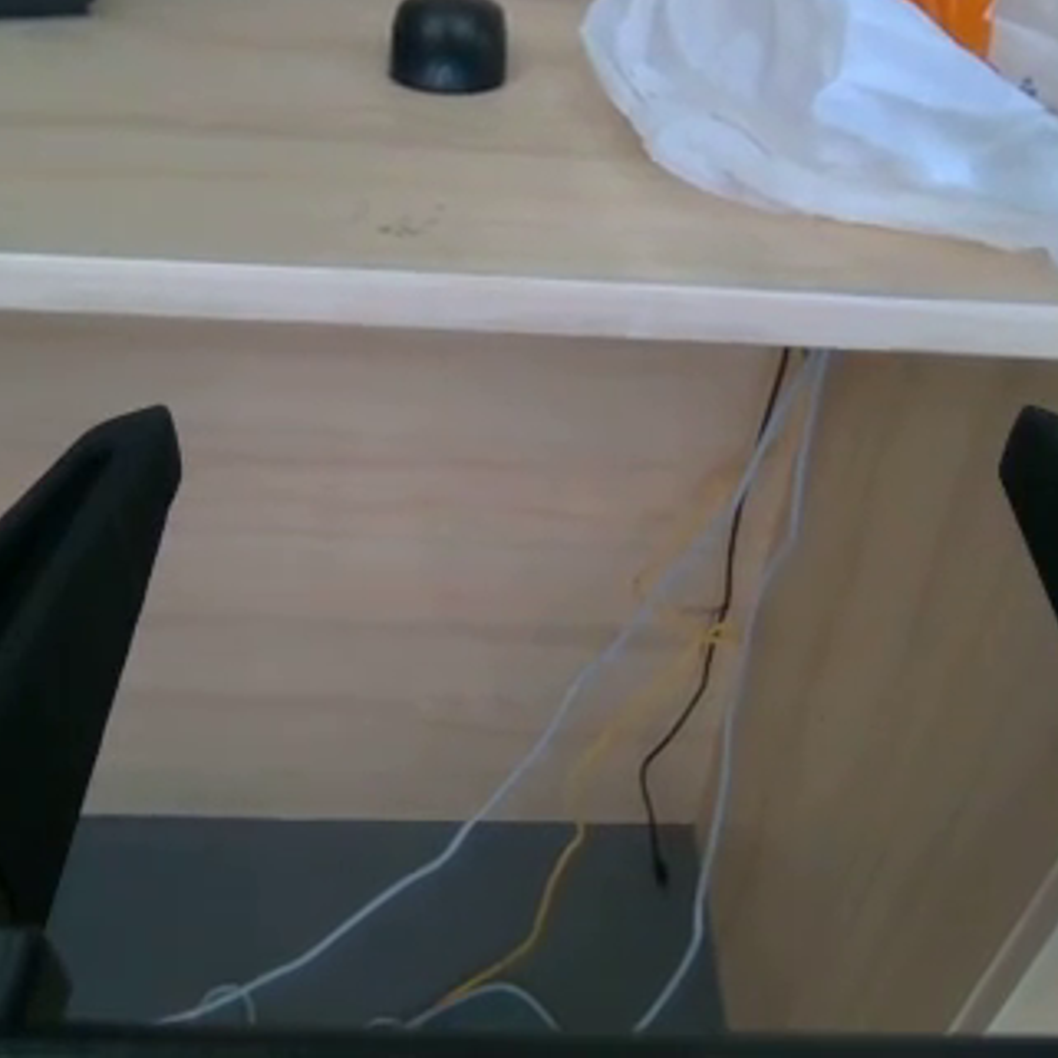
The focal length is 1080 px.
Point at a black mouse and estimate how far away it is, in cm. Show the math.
Position in the image: (443, 37)
Edge pixels: (393, 41), (505, 41)
Size in the image = 505 - 393 = 112 px
Physical size ~ 4.8 cm
Distance from the camera = focal length * physical size / size in the image = 1080 * 4.8 / 112 = 46.3 cm
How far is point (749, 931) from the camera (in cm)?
104.1
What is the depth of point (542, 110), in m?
0.451
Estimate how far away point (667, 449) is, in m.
0.937
